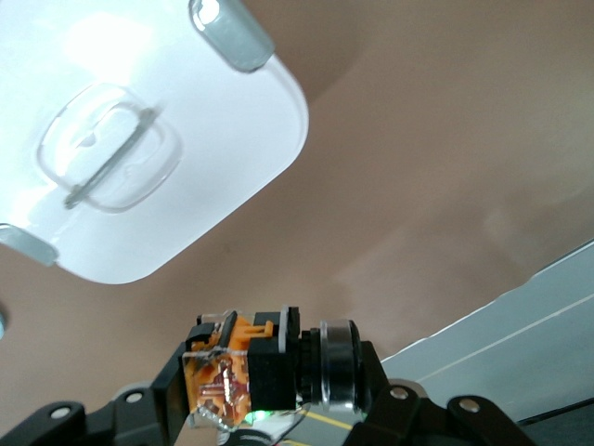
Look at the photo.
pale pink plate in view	No.
